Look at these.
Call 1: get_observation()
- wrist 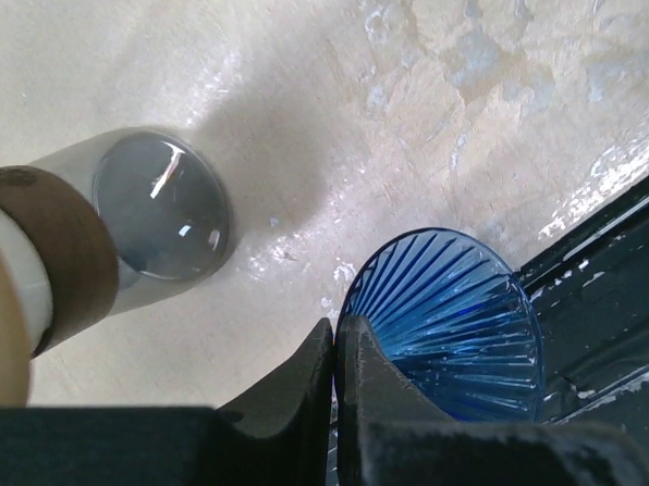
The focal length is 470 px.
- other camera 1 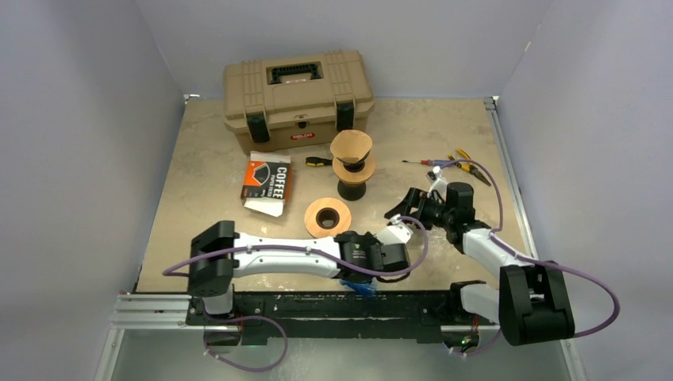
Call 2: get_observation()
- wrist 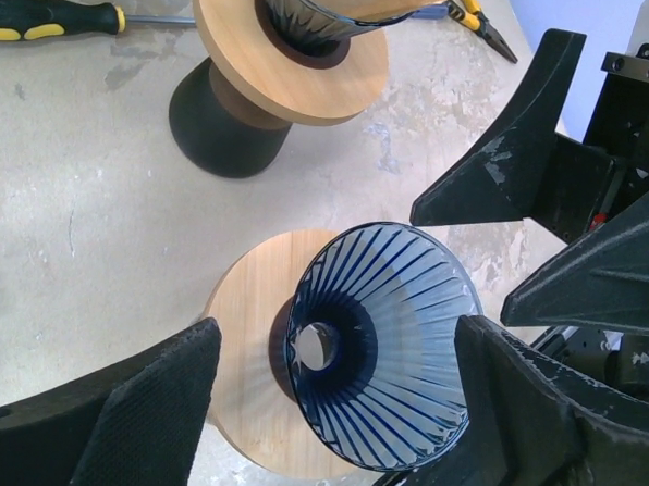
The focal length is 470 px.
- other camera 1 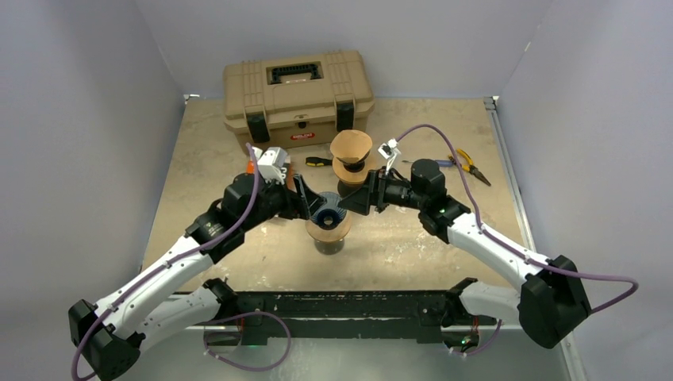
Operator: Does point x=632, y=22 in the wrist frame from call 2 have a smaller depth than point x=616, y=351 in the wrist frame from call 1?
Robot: No
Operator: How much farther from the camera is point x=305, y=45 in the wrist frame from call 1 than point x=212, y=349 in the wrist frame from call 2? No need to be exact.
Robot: 7 centimeters
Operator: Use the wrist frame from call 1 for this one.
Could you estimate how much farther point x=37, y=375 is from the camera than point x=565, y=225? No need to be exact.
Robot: 13 centimeters
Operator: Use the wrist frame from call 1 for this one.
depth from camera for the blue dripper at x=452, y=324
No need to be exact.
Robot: 17 centimeters
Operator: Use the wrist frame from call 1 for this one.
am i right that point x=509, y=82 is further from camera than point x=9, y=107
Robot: No
